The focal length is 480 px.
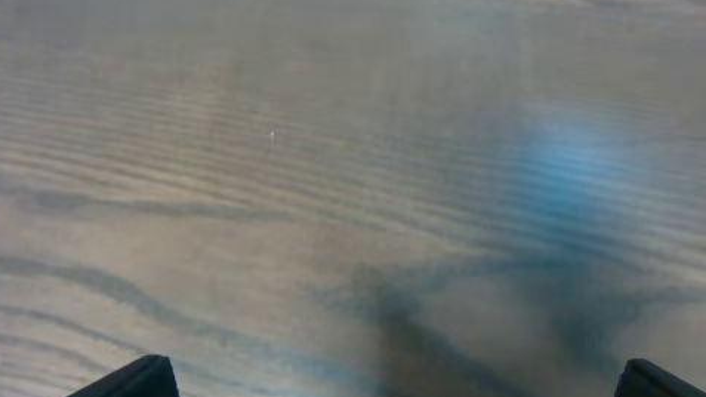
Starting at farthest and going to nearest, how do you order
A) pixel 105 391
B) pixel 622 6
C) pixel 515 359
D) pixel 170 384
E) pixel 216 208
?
pixel 622 6 → pixel 216 208 → pixel 515 359 → pixel 170 384 → pixel 105 391

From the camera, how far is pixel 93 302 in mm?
253

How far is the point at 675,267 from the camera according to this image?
0.22 meters

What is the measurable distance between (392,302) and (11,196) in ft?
0.76

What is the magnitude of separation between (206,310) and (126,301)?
0.142ft

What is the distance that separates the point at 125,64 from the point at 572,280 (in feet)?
1.00

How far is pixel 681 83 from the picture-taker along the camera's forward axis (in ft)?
0.86

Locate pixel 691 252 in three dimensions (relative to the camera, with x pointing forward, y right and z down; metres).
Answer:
(0.218, 0.164, 0.026)

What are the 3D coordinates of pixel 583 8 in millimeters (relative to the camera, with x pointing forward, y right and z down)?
(301, 149, -123)

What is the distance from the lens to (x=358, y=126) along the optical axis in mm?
281

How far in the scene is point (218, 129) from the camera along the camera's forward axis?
29.5 cm

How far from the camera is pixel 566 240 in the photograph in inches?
9.07

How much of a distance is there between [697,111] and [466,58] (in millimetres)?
134

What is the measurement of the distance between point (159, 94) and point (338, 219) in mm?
150

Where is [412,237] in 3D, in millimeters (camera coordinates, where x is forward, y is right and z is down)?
(244, 31, 20)

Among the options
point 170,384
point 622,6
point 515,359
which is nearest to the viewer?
point 170,384

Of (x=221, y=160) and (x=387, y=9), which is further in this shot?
(x=387, y=9)

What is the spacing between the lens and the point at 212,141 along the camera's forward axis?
0.29m

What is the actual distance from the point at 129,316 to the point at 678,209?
28.1 centimetres

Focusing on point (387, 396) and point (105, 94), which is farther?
point (105, 94)

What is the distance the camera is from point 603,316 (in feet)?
0.69

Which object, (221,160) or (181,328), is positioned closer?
(181,328)

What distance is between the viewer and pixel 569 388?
19.9cm
